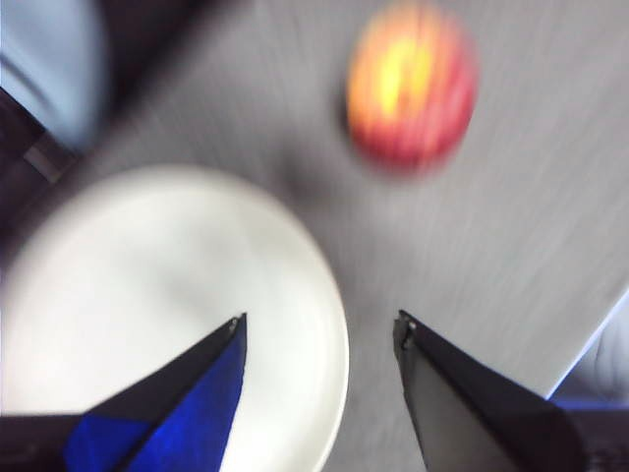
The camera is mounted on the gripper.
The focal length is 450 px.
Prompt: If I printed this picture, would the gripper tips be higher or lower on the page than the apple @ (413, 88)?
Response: Lower.

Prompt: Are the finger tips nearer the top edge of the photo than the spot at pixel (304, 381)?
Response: Yes.

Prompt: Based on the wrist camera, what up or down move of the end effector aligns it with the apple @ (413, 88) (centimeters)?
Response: up 6.2

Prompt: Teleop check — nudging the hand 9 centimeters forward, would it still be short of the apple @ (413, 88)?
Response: Yes.

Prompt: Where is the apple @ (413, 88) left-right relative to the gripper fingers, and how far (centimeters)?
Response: right 5.2

